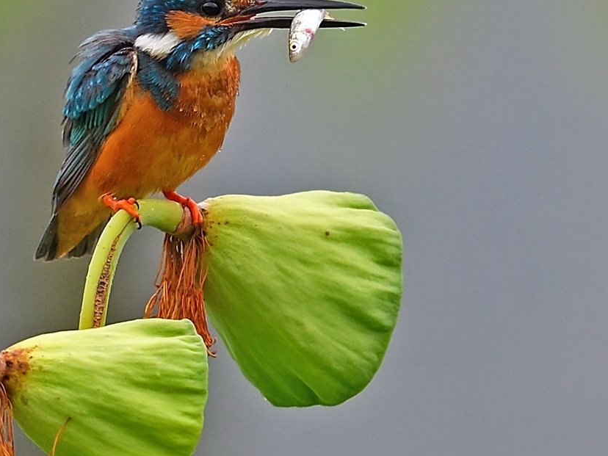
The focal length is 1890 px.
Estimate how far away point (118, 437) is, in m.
0.473
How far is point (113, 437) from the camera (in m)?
0.473
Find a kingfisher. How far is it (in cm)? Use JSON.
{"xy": [158, 98], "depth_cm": 72.1}
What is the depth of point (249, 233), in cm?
52.5
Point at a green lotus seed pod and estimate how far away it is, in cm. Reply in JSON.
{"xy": [303, 291], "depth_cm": 52.4}
